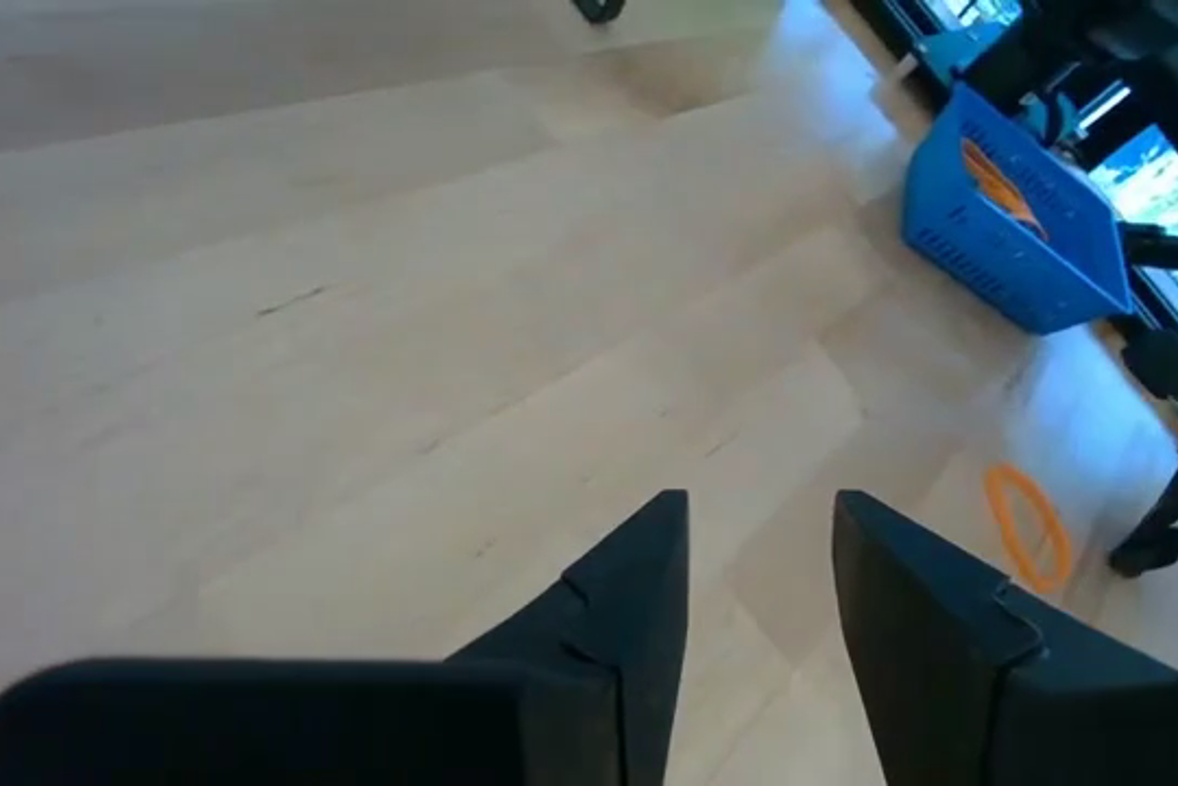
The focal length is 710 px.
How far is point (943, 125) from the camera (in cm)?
44.5
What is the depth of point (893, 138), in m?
0.500
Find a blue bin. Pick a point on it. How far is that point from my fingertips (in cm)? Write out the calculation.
Where the fingertips would meet: at (759, 523), depth ≈ 11.0 cm
Blue bin: at (1052, 282), depth ≈ 43.0 cm
Forward = object depth - fingertip depth = 43.0 - 11.0 = 32.0 cm
Right of the fingertips ≈ 21.0 cm
Down from the fingertips ≈ -9.1 cm
Total distance = √(forward² + right² + down²) = √(32.0² + 21.0² + (-9.1)²) = 39.3 cm
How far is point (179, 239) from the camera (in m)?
0.218
